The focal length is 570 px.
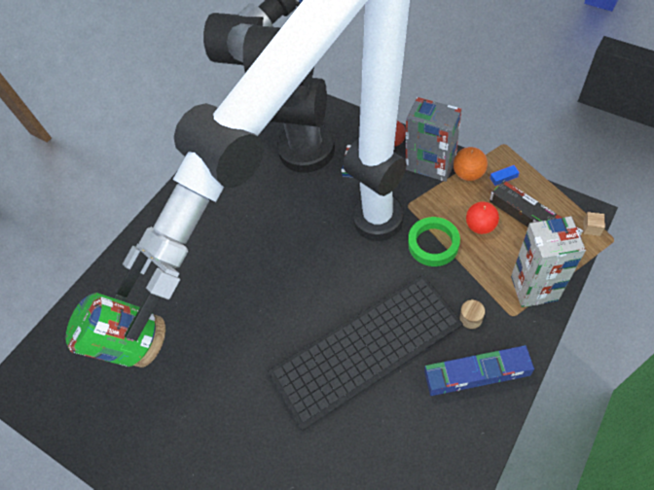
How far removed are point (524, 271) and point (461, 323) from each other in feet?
0.50

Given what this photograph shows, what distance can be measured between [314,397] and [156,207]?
58.4 centimetres

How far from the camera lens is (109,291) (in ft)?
3.98

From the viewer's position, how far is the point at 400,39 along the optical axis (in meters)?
0.83

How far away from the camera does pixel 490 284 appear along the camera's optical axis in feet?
3.67

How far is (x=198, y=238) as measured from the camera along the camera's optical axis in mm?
1256

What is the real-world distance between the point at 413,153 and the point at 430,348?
1.405 feet

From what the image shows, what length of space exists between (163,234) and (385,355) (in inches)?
19.22

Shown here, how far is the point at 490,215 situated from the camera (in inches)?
44.52

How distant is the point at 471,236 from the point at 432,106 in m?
0.28

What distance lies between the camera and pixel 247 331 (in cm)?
112.9

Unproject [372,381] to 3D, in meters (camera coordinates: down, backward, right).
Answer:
(0.249, -1.032, 0.083)

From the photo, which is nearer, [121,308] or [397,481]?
[121,308]

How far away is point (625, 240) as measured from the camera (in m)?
2.14

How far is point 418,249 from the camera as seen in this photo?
115.0 cm

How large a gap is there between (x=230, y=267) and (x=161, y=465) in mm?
398

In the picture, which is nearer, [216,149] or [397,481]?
[216,149]

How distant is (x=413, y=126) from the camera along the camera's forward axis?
3.795ft

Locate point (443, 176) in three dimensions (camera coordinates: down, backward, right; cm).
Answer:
(-15.2, -124.6, 25.9)

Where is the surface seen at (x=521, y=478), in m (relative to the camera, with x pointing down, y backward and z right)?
(0.741, -1.760, 0.615)
